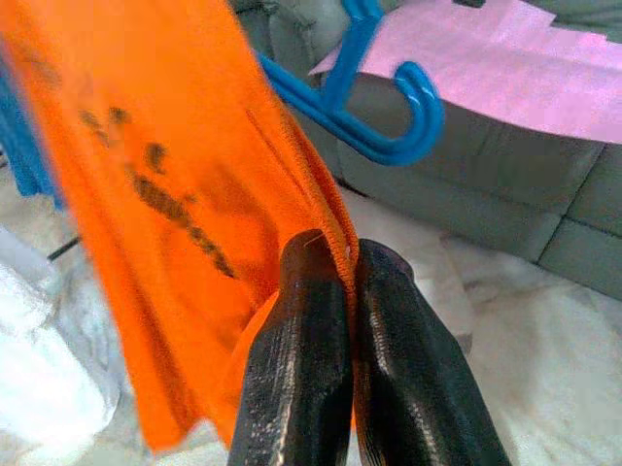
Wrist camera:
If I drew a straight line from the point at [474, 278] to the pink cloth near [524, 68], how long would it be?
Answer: Measured point to point, the point at [474, 278] and the pink cloth near [524, 68] are 0.458 metres apart.
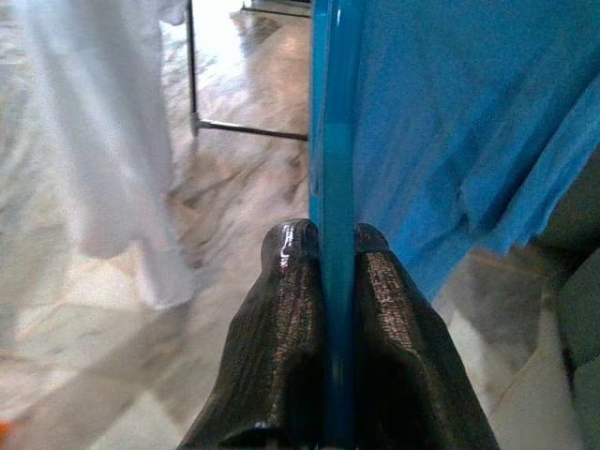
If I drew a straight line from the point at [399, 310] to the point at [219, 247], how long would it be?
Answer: Measured point to point, the point at [399, 310] and the point at [219, 247] are 0.809 metres apart.
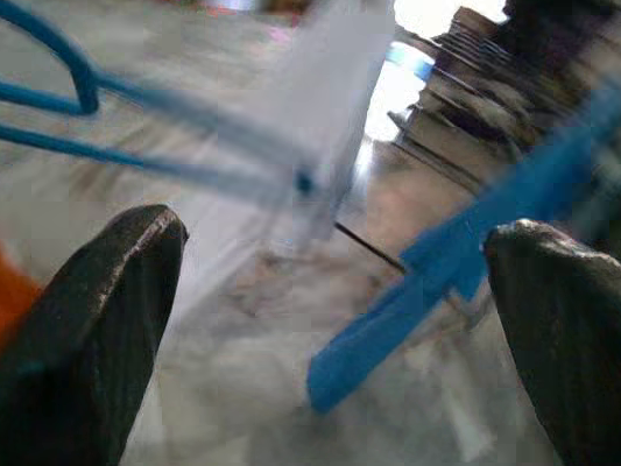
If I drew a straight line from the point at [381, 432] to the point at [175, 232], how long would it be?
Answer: Measured point to point, the point at [381, 432] and the point at [175, 232] are 0.931 metres apart.
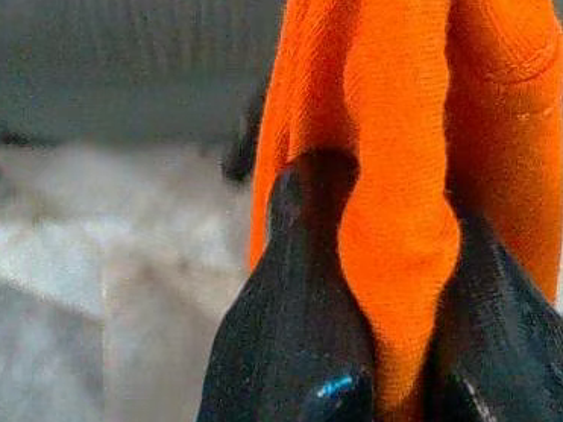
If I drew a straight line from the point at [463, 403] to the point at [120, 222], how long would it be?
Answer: Measured point to point, the point at [463, 403] and the point at [120, 222] are 0.980 metres apart.
